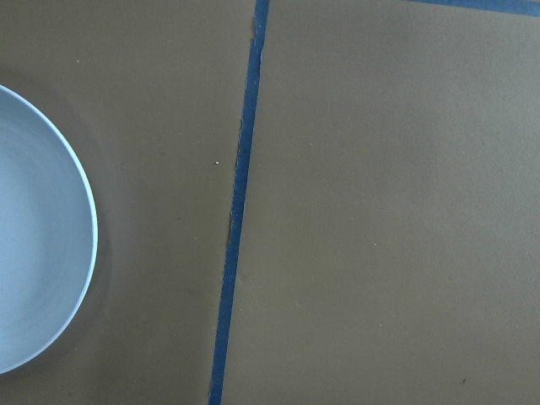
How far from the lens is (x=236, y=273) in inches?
11.88

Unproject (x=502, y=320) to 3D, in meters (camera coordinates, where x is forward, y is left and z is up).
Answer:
(0.300, -0.178, -0.092)

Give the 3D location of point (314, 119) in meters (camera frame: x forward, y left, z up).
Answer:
(0.292, -0.032, 0.061)

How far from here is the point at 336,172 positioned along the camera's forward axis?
0.966 ft

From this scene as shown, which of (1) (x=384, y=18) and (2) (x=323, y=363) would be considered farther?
(2) (x=323, y=363)

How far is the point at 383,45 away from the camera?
0.286 m

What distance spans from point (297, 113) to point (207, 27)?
9.1cm

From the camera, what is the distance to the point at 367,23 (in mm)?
285

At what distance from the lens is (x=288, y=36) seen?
0.287 meters

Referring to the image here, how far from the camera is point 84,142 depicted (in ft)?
0.975

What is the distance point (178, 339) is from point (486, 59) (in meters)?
0.314

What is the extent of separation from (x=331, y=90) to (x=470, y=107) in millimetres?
104

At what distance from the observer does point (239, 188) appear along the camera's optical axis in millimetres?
297

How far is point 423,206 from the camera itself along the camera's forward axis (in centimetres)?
29.5

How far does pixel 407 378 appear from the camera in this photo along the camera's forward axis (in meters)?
0.304

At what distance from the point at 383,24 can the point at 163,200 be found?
0.688 ft

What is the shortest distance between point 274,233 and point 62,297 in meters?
0.165

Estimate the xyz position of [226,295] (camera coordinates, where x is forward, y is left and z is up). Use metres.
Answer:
(0.303, 0.035, -0.073)

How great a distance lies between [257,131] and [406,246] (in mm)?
143
